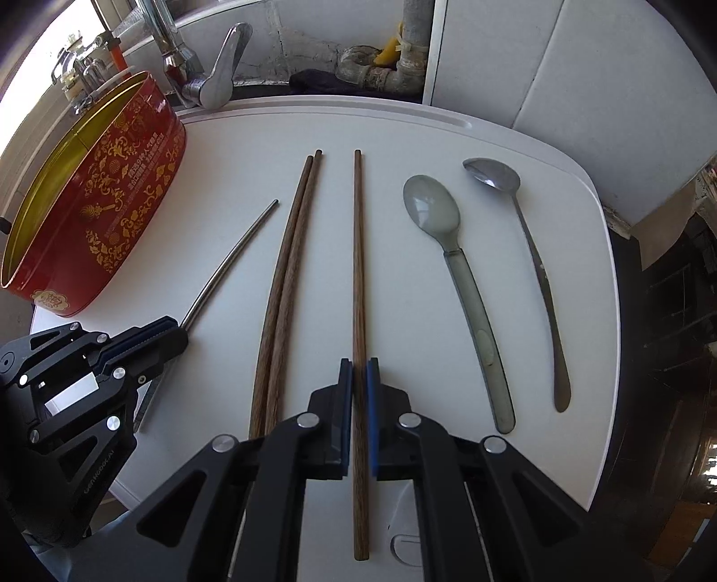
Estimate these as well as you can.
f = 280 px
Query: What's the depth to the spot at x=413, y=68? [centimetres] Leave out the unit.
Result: 19.7
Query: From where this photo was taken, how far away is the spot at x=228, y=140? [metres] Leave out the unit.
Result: 0.192
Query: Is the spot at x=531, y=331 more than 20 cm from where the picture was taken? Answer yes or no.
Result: no
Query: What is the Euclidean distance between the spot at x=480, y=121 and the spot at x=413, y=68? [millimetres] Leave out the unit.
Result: 89
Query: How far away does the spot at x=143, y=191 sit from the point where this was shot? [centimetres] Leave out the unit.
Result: 15.2
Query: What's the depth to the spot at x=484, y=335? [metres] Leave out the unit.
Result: 0.131
